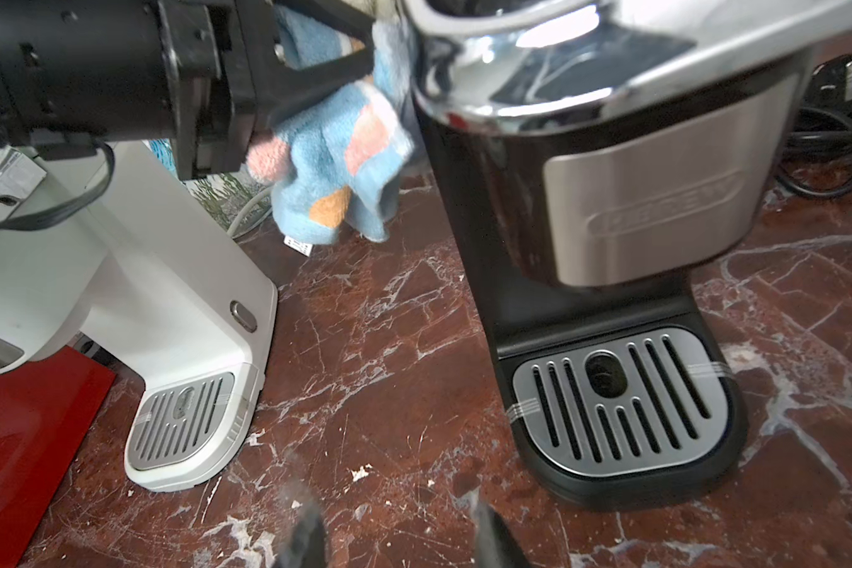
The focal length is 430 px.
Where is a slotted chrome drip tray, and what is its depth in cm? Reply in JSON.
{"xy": [621, 406], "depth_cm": 23.1}
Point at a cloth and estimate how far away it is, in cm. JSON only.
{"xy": [331, 159], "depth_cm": 18.8}
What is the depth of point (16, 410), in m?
0.387
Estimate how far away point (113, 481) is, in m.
0.381
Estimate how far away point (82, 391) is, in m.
0.441
